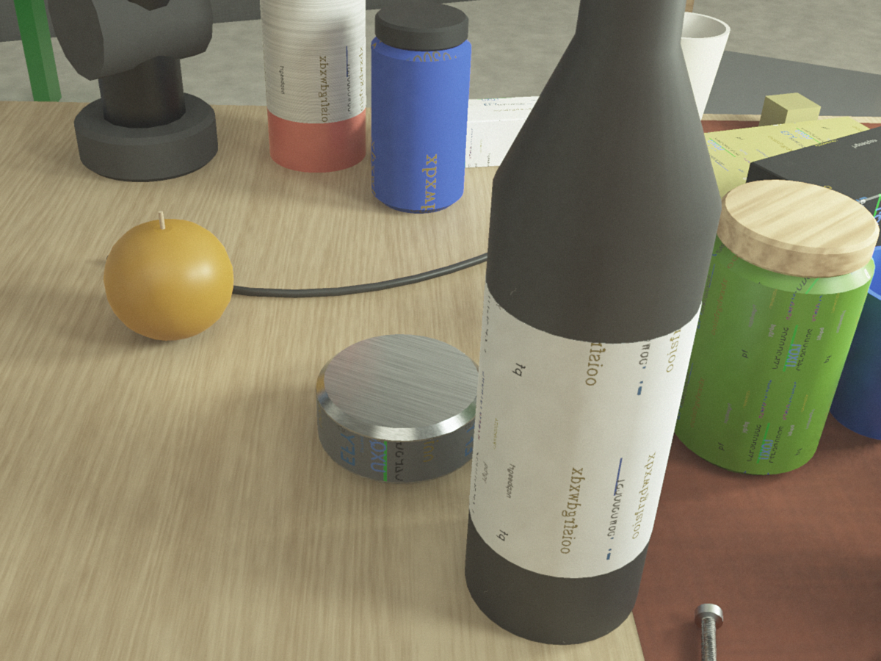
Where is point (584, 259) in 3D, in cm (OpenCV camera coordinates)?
(4.4, -2.2, 30.6)

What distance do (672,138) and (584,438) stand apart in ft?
0.352

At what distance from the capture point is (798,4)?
3.764 metres

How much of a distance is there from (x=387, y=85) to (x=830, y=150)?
0.924ft

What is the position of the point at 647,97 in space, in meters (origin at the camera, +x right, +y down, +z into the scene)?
(0.061, -0.069, 0.294)

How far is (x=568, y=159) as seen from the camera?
0.991ft

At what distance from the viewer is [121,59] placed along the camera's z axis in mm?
689

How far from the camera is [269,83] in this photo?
74.2 cm

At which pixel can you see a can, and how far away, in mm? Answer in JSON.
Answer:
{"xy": [398, 408], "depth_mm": 474}

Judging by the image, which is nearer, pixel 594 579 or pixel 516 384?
pixel 516 384

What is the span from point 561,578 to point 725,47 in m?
3.230

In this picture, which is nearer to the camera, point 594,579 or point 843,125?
point 594,579

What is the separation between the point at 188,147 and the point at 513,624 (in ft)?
1.542

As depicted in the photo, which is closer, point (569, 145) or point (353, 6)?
point (569, 145)

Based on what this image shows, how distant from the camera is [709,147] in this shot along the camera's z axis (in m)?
0.773

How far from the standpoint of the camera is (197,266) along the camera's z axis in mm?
540

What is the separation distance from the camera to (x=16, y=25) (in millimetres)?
3089

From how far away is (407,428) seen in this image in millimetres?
463
